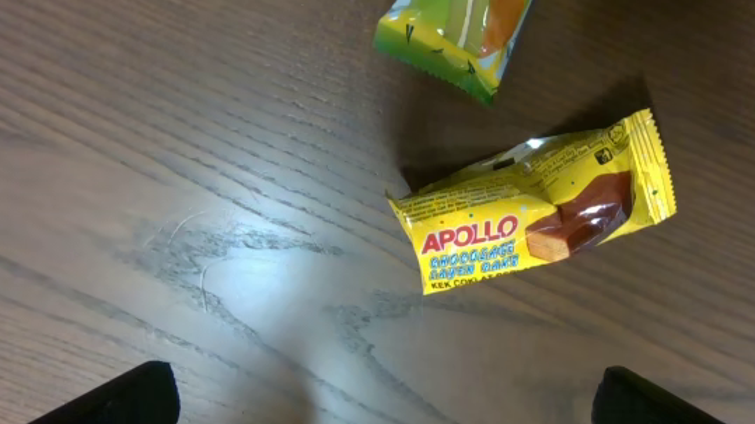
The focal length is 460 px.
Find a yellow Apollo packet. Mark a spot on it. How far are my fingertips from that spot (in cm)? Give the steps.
Where the fingertips would meet: at (377, 388), depth ≈ 9.5 cm
Yellow Apollo packet: at (532, 218), depth ≈ 18.0 cm
Ahead = object depth − fingertip depth = 18.0 − 9.5 = 8.5 cm
Right of the fingertips ≈ 6.1 cm
Down from the fingertips ≈ -3.7 cm
Straight-line distance = √(ahead² + right² + down²) = √(8.5² + 6.1² + (-3.7)²) = 11.1 cm
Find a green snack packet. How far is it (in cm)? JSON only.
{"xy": [462, 18], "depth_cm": 16.2}
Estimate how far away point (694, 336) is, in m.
0.217
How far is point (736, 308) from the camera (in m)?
0.212
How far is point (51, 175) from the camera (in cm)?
20.8
